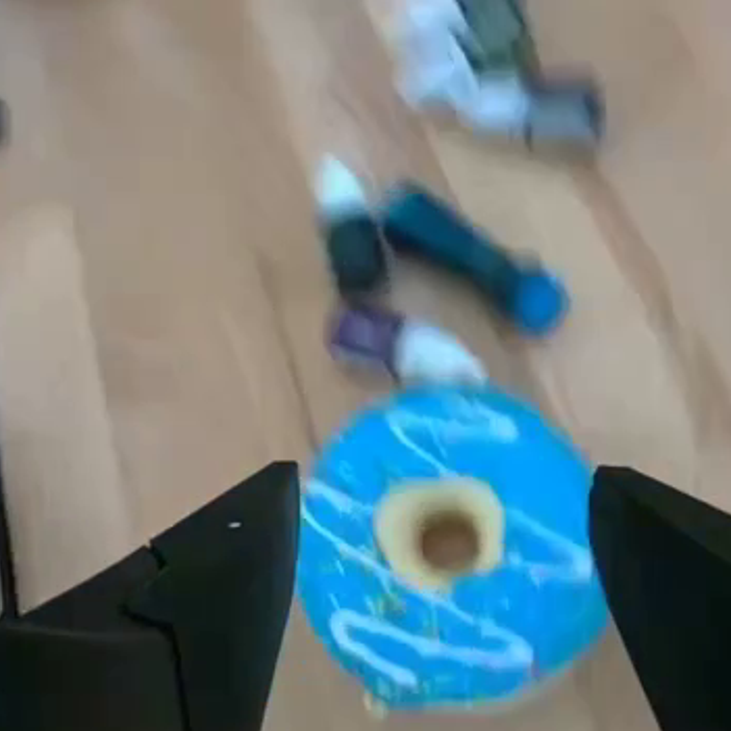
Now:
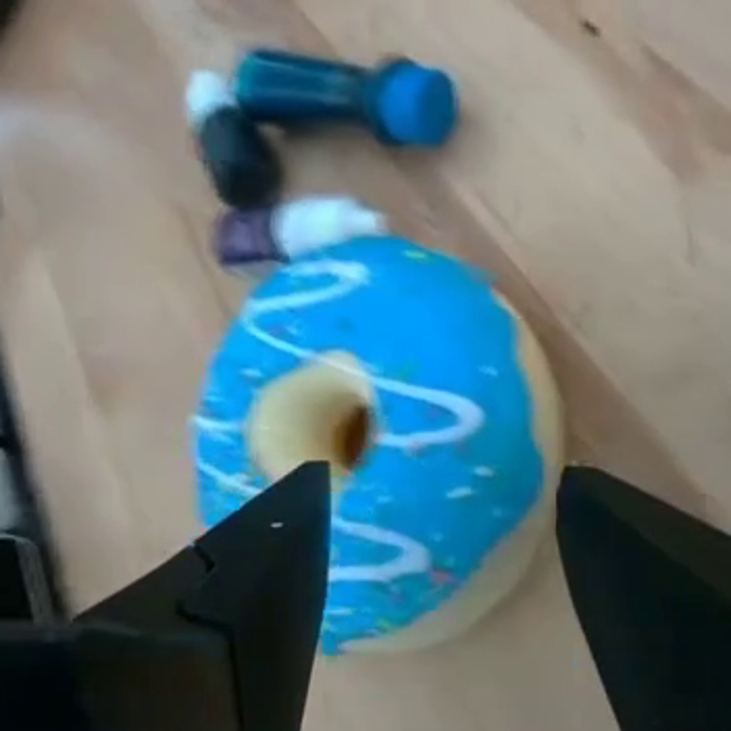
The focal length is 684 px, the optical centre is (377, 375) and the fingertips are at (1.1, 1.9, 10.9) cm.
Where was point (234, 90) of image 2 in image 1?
[379, 207]
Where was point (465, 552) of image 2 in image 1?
[555, 652]
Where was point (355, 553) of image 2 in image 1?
[470, 638]
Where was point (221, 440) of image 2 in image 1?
[348, 516]
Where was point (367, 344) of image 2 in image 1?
[507, 485]
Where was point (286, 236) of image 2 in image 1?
[408, 355]
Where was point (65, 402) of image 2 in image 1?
[63, 378]
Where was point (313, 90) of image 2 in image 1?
[462, 251]
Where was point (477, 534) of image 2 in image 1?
[568, 646]
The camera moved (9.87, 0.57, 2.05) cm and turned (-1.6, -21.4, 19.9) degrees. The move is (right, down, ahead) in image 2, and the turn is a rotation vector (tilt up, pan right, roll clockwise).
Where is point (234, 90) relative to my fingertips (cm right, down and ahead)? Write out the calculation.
Same point in image 1: (379, 207)
Lens distortion: small
Without the rotation = (379, 207) rotated by (1.6, 21.4, -19.9) degrees = (575, 140)
Parallax in x = 575 - 234 = 341 px
Pixels from centre = 575 - 377 = 198 px
Depth = (focal length * move right - pixels from centre * move ahead) / parallax = (684 * 9.87 - 198 * 2.05) / 341 = (6751.08 - 405.9) / 341 = 6345.18 / 341 = 18.6 cm
Right of the camera = (x - centre x) * depth / focal length = (234 - 377) * 18.6 / 684 = -3.9 cm
Down from the camera = (y - centre y) * depth / focal length = (90 - 375) * 18.6 / 684 = -7.8 cm
Offset = (right, down, depth) - fingertips = (-3.9, -7.8, 18.6) - (1.1, 1.9, 10.9) = (-5.0, -9.7, 7.7) cm
Would closing now pinch that exact spot? no
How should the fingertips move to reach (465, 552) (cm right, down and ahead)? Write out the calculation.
Same point in image 1: (555, 652)
Lens distortion: small
Without the rotation = (555, 652) rotated by (1.6, 21.4, -19.9) degrees = (973, 546)
Parallax in x = 973 - 465 = 508 px
Pixels from centre = 973 - 377 = 596 px
Depth = (focal length * move right - pixels from centre * move ahead) / parallax = (684 * 9.87 - 596 * 2.05) / 508 = (6751.08 - 1221.8) / 508 = 5529.28 / 508 = 10.9 cm
Right of the camera = (x - centre x) * depth / focal length = (465 - 377) * 10.9 / 684 = 1.4 cm
Down from the camera = (y - centre y) * depth / focal length = (552 - 375) * 10.9 / 684 = 2.8 cm
Offset = (right, down, depth) - fingertips = (1.4, 2.8, 10.9) - (1.1, 1.9, 10.9) = (0.3, 0.9, 0.0) cm
Would closing now pinch that exact spot? yes
